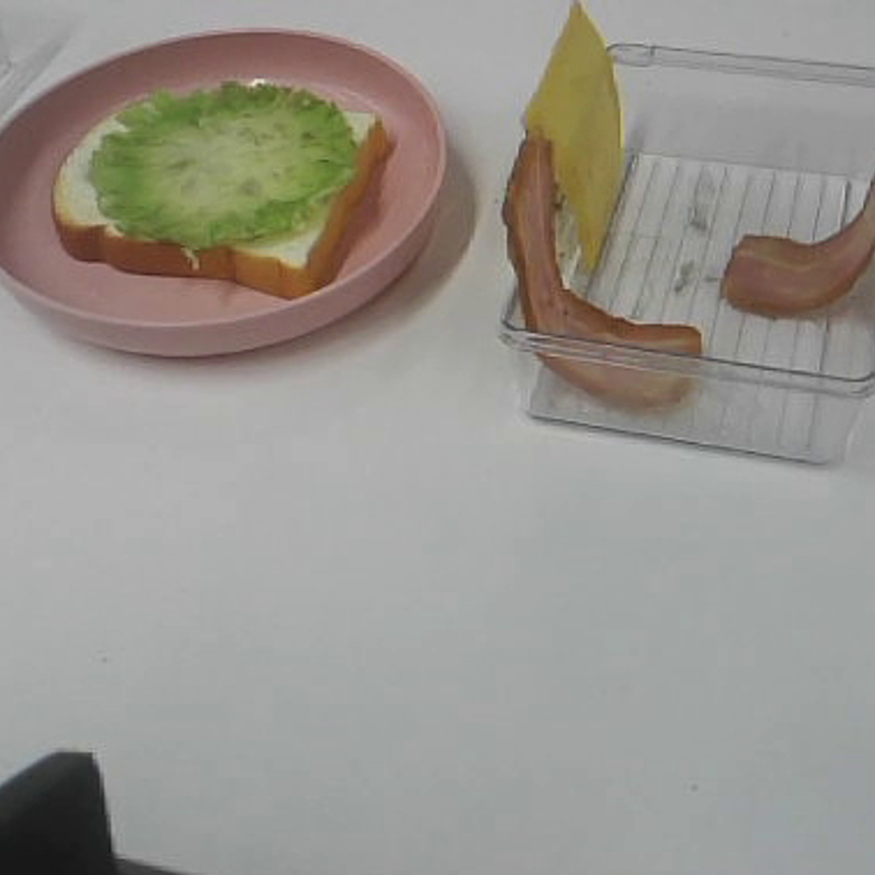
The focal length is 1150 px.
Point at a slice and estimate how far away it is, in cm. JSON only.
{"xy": [237, 184], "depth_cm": 47.8}
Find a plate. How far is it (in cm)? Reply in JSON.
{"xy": [103, 306], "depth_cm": 47.7}
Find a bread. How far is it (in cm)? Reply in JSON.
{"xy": [292, 265], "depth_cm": 46.1}
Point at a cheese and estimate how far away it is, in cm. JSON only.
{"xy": [575, 103], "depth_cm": 45.1}
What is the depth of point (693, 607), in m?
0.385
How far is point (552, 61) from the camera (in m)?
0.439
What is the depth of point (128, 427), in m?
0.445
